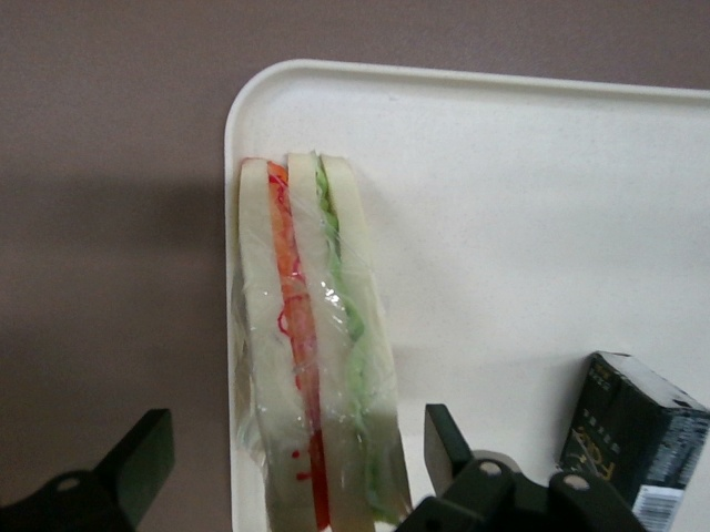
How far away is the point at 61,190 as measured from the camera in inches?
7.86

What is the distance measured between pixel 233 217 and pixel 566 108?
0.534 feet

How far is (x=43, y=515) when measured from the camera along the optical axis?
0.294 ft

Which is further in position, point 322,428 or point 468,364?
point 468,364

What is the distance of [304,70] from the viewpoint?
7.39 inches

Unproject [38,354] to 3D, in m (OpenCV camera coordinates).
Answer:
(-0.164, 0.042, 0.219)

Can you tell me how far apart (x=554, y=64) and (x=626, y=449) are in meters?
0.177

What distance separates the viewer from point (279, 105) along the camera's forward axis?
7.60 inches

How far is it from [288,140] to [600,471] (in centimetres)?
21.7

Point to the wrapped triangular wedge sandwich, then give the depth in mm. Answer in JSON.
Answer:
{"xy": [316, 411], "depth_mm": 129}

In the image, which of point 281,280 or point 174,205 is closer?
point 281,280

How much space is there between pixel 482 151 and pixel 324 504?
161 mm

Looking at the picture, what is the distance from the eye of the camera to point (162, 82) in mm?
190

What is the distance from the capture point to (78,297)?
0.213 meters

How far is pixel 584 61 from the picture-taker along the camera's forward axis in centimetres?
19.4

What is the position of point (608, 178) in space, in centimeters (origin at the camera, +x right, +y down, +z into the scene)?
(12.1, -4.5, 20.7)

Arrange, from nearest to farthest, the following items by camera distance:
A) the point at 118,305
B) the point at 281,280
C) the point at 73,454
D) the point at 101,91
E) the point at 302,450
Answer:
1. the point at 302,450
2. the point at 281,280
3. the point at 101,91
4. the point at 118,305
5. the point at 73,454

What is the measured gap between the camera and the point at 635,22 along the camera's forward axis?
0.625 ft

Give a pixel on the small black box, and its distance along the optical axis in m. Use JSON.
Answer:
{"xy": [635, 438], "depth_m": 0.190}
